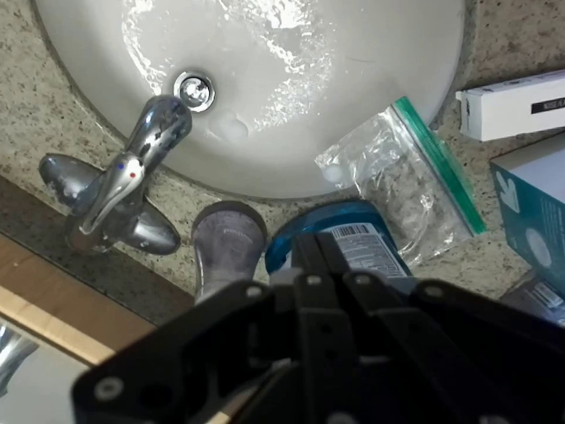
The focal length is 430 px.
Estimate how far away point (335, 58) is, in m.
0.400
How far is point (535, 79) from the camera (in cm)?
36.6
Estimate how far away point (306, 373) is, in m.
0.083
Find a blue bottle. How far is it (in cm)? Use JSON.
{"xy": [370, 249], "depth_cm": 34.2}
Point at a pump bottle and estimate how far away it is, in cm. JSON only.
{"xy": [230, 247], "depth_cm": 39.6}
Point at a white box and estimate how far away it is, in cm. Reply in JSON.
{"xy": [529, 103], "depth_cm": 36.3}
